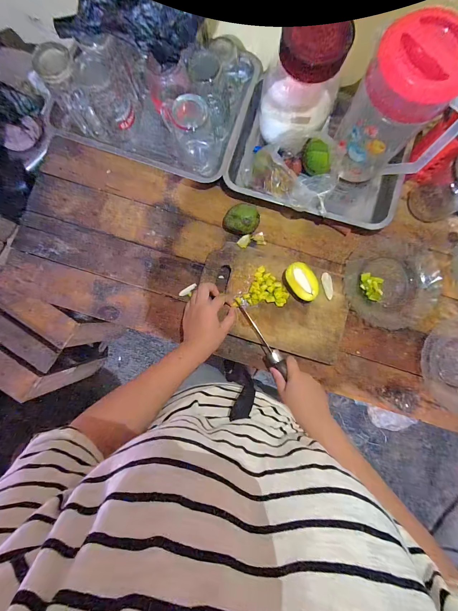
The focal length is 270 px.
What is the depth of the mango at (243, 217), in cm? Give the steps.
Endpoints: (222, 220), (260, 220)
Actual span ≈ 7.5 cm
Apparent span = 260 − 222 = 38 px
Depth = focal length × actual span ÷ apparent span = 270 × 7.5 ÷ 38 = 53.3 cm
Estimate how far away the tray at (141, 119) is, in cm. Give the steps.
Endpoints: (72, 55), (247, 111)
Actual span ≈ 35.4 cm
Apparent span = √((247 − 72)² + (111 − 55)²) = 184 px
Depth = focal length × actual span ÷ apparent span = 270 × 35.4 ÷ 184 = 51.9 cm
